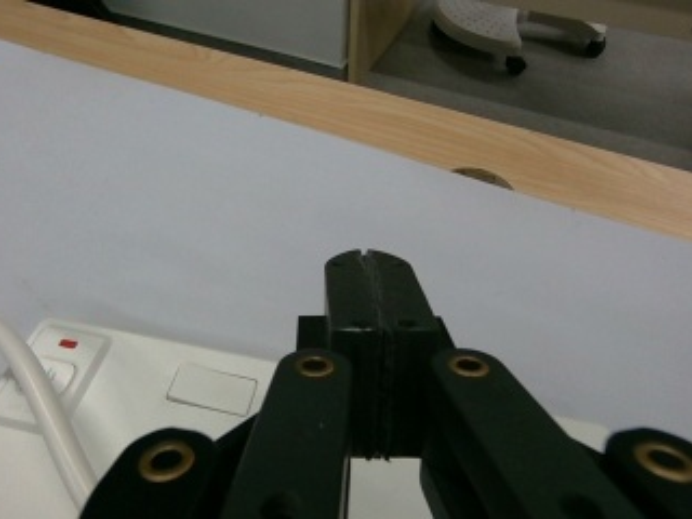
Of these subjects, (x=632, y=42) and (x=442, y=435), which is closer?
(x=442, y=435)

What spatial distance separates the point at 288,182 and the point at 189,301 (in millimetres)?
94

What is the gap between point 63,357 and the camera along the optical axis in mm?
166

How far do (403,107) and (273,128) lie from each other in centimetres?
11.4

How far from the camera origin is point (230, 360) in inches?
6.71

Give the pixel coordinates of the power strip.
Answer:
(137, 433)

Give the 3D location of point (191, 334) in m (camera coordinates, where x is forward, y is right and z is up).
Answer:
(0.204, -0.068, -0.033)

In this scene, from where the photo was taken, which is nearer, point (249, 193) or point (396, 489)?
point (396, 489)

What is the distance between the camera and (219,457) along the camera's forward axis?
0.190 ft

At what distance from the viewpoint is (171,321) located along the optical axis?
0.208 meters

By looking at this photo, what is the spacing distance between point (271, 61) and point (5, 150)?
1336mm

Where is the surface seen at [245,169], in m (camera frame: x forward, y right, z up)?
(0.277, -0.060, 0.053)

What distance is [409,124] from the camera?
0.348m

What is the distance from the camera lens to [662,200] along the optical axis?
308mm

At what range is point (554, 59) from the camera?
1.701 metres

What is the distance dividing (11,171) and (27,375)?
19.5cm

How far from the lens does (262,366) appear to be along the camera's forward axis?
16.9cm

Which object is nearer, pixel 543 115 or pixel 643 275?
pixel 643 275
